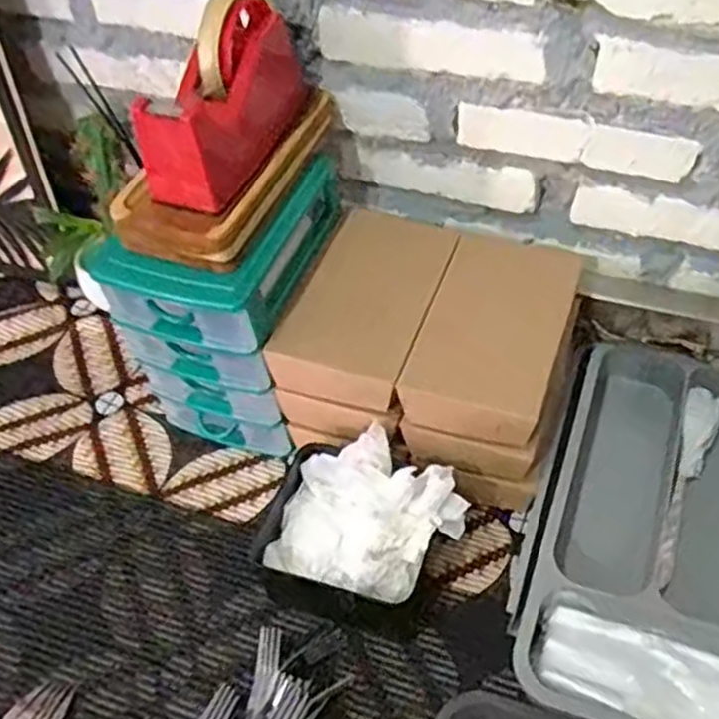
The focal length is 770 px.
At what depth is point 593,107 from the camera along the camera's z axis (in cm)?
59.1

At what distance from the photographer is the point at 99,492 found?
0.72 meters

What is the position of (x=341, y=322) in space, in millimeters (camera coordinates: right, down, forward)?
(-14, -30, 643)

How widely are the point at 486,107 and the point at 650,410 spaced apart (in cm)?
31.3

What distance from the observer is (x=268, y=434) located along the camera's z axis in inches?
27.92

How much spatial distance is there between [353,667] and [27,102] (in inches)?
23.64

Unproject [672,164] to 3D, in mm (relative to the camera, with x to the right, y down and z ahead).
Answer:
(249, -155, 600)

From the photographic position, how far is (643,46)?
1.777 feet

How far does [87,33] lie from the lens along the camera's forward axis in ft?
2.37

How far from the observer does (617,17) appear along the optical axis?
53.4 centimetres

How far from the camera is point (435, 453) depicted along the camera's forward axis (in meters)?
0.62

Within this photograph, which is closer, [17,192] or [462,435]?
[462,435]

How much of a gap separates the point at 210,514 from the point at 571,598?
1.033ft

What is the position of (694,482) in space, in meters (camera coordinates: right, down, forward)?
(0.289, 0.106, 0.645)

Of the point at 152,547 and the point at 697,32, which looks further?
the point at 152,547

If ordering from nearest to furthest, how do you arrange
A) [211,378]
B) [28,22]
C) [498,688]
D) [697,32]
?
[697,32] → [498,688] → [211,378] → [28,22]

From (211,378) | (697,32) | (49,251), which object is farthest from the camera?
(49,251)

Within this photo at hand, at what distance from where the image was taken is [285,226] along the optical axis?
0.63 m

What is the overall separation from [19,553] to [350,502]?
303mm

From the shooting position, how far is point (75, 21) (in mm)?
722

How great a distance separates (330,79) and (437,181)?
0.424 feet

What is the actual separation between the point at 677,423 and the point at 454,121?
324 mm

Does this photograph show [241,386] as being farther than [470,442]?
Yes
